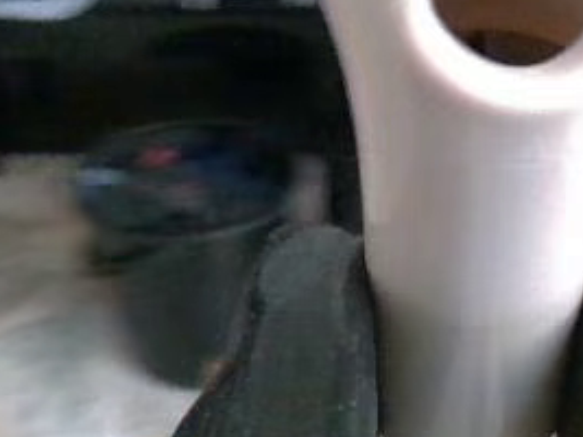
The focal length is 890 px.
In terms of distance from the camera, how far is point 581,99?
6.3 cm

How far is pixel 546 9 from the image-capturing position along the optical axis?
6.6cm

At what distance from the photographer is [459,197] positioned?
0.224ft

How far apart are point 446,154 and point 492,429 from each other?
3.4 cm

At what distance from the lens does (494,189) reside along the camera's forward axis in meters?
0.067

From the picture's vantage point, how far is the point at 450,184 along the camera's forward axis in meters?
0.068

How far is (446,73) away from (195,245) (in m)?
0.905

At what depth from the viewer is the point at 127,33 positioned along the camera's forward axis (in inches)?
41.65

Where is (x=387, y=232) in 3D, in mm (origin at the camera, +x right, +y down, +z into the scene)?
(8, 1, 76)

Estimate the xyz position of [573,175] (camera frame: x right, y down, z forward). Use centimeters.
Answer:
(2.2, -0.3, 6.8)

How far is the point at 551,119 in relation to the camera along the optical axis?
63mm

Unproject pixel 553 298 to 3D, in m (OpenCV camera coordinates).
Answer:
(0.023, 0.007, 0.076)

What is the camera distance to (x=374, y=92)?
66mm

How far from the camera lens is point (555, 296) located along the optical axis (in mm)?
76
